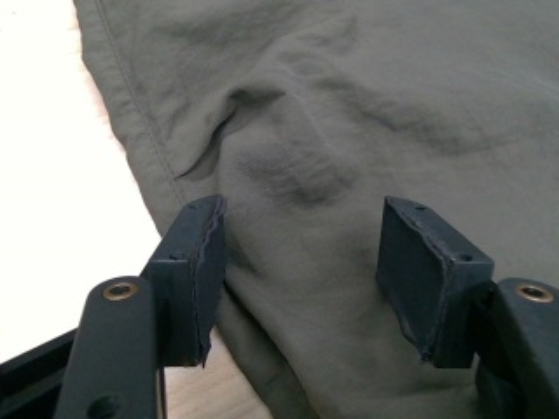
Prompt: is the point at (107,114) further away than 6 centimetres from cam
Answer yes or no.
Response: yes

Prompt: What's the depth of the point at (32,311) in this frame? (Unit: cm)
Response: It's 10.6 centimetres away.

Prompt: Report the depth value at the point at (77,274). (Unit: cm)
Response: 11.1 centimetres or so.

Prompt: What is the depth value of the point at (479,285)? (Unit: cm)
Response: I'd say 7.3 centimetres.

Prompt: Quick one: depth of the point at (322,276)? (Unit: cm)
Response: About 12.6 centimetres.

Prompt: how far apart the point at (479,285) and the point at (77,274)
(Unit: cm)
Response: I get 10.6 centimetres.

